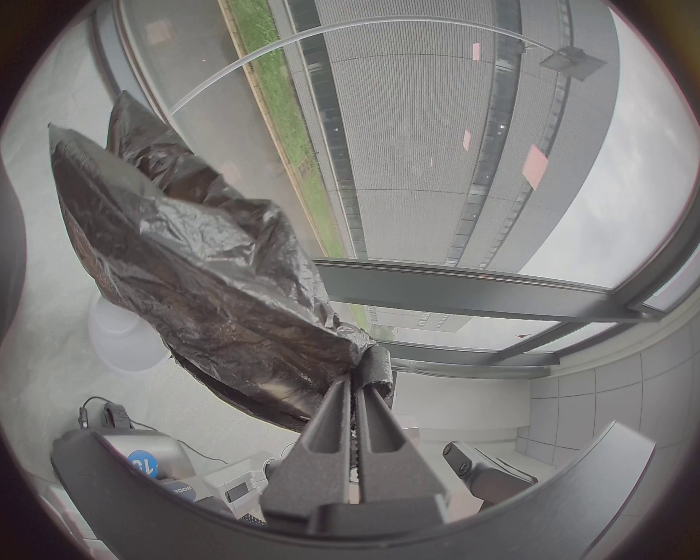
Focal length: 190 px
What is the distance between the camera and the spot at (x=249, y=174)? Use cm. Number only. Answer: 49.0
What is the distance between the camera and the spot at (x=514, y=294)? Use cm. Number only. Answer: 59.2
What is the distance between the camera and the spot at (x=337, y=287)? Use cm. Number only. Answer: 78.5
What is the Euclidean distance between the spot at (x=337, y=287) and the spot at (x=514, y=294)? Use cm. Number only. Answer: 71.9
